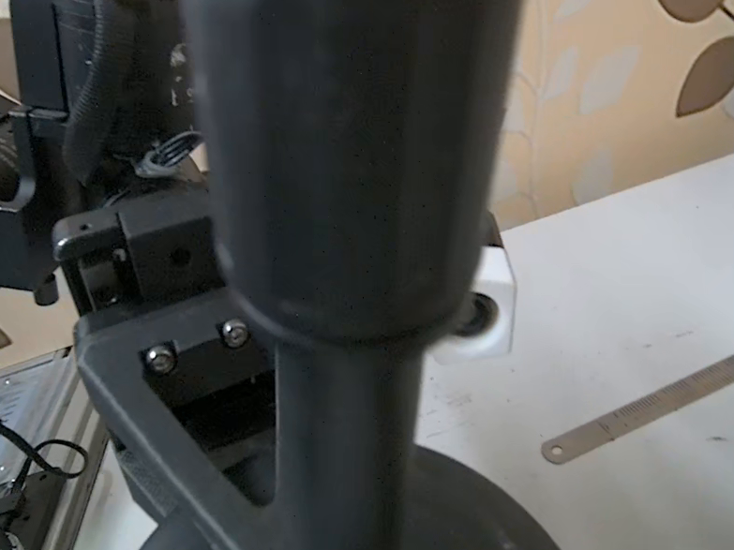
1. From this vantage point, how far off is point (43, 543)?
451 mm
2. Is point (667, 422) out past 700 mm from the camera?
no
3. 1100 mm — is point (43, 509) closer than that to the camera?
yes
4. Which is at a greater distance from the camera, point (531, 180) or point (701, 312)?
point (531, 180)
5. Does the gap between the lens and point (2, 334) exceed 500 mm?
yes
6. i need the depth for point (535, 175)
695 mm
